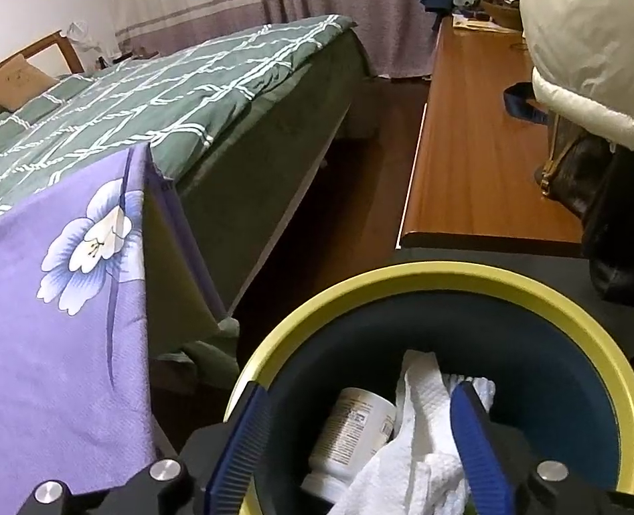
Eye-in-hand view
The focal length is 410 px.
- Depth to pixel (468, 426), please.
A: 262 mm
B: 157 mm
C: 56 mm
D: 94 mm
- D
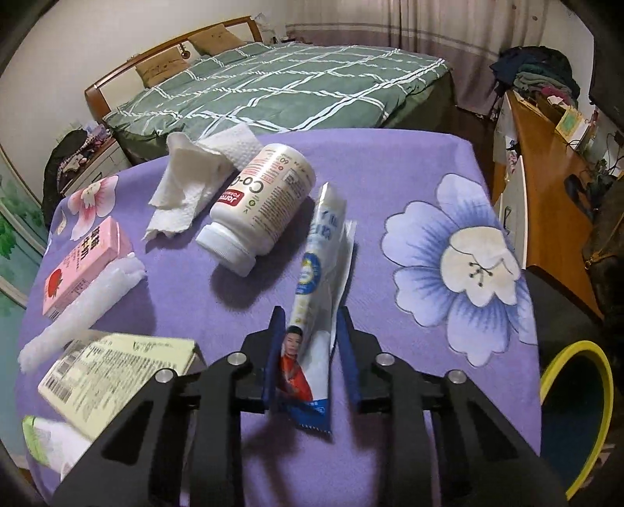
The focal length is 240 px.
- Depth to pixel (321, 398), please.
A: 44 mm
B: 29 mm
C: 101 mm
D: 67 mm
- C
